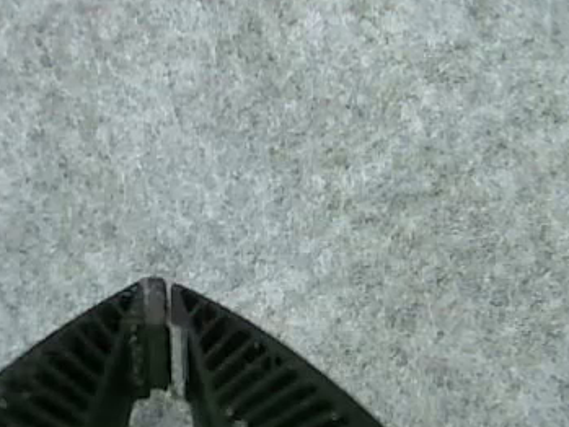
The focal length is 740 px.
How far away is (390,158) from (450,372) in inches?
1.93

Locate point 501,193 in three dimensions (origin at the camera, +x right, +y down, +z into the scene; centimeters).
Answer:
(5.1, -0.5, 18.2)

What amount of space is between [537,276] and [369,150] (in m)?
0.049

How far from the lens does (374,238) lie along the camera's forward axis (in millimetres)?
169

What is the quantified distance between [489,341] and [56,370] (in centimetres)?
10.6

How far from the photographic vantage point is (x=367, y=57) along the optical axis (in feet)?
0.578

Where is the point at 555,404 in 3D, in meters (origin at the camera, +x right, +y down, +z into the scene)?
(0.060, 0.043, 0.179)

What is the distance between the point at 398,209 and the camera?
0.567 feet

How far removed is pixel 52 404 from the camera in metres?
0.097

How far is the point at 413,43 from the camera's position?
18.1 centimetres

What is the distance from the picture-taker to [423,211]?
17.5cm

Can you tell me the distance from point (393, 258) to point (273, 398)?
0.251 feet

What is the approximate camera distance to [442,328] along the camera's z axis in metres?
0.172

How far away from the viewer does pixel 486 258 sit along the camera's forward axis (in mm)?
178

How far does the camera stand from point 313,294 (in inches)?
6.40

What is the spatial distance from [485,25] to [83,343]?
12.9 cm

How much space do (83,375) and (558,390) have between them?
0.118 metres

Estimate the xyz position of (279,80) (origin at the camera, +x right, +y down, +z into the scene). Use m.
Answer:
(-0.001, -0.030, 0.168)
